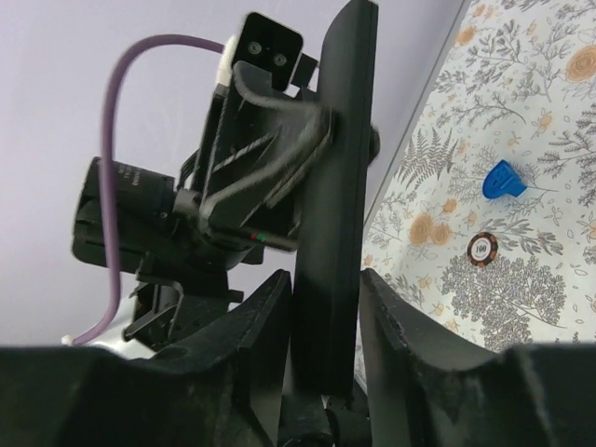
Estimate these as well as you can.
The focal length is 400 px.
The spot at [468, 134] sits 51.6 cm from the camera.
The spot at [53, 255] is at a depth of 62.3 cm.
The spot at [53, 255] and the spot at [10, 192] sit about 10.5 cm from each other.
Relative to the camera, the spot at [243, 190] sits at a depth of 17.3 cm.
From the lens, the spot at [10, 192] is about 58.2 cm away.
The spot at [359, 80] and the spot at [581, 82] are 37.7 cm apart.
Measured from the camera, the spot at [162, 122] is 61.6 cm away.
Looking at the spot at [359, 80] and the spot at [581, 82], the one further back is the spot at [581, 82].
